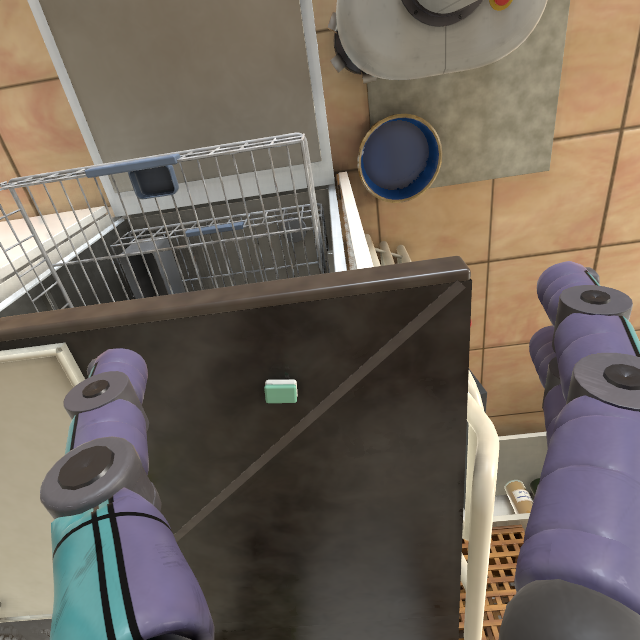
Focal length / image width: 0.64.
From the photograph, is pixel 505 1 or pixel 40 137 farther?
pixel 40 137

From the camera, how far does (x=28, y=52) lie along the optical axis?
41.80 inches

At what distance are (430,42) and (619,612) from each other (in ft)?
3.304

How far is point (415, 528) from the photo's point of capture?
0.584 m

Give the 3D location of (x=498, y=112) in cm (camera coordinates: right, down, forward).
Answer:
(48.1, -55.9, 112.7)

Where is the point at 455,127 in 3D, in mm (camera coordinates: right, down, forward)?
(371, -527, 1146)

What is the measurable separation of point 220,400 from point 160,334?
10.1 centimetres

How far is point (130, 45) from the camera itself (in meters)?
0.917

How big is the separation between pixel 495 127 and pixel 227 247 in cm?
80.7

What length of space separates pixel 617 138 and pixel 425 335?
115.6 cm

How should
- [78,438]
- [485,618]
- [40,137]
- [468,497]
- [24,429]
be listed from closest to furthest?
[78,438] < [24,429] < [468,497] < [40,137] < [485,618]

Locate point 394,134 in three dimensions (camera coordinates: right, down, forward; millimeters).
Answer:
(204, -508, 1146)

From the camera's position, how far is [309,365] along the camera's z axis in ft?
1.455

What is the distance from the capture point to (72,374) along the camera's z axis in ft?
1.425

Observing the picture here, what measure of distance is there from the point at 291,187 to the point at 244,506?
0.788m

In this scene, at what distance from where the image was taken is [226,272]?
120.3 centimetres

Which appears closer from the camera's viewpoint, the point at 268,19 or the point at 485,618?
the point at 268,19

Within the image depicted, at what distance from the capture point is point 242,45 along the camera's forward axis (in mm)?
918

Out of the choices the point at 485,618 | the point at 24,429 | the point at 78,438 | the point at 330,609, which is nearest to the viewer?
the point at 78,438

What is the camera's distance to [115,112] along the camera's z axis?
985 millimetres

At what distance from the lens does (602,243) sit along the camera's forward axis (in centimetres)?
131.6

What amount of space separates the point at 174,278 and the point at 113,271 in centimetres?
14.5

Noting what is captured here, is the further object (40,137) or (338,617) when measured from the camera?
(40,137)
